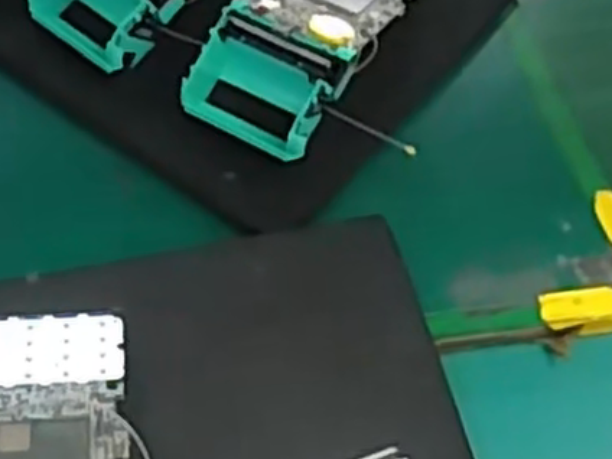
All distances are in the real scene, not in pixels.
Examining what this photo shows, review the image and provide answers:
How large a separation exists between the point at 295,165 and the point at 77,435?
0.589 feet

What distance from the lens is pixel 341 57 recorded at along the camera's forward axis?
1.566 ft

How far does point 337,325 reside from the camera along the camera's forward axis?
451 mm

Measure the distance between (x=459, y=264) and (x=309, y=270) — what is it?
73mm

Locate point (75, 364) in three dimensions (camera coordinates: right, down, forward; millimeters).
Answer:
(-99, 58, 410)

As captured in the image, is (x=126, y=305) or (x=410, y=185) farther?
(x=410, y=185)

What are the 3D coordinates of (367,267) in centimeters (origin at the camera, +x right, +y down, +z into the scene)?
(2.8, 1.8, 46.7)

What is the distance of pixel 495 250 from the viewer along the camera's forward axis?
1.610ft

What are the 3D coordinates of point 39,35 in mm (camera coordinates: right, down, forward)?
(-149, -109, 524)

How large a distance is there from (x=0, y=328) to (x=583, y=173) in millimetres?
309

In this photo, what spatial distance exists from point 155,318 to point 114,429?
2.42 inches

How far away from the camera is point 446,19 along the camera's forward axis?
0.566 m

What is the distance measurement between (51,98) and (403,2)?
0.201 m

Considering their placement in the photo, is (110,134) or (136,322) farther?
(110,134)

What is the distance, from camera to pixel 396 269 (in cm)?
46.7

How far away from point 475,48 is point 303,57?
4.95 inches

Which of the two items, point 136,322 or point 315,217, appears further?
point 315,217

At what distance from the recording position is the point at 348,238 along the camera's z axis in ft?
1.559

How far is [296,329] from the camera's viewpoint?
449 millimetres

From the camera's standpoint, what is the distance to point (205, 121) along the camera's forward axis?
19.65 inches

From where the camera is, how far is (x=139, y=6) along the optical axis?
1.626 feet
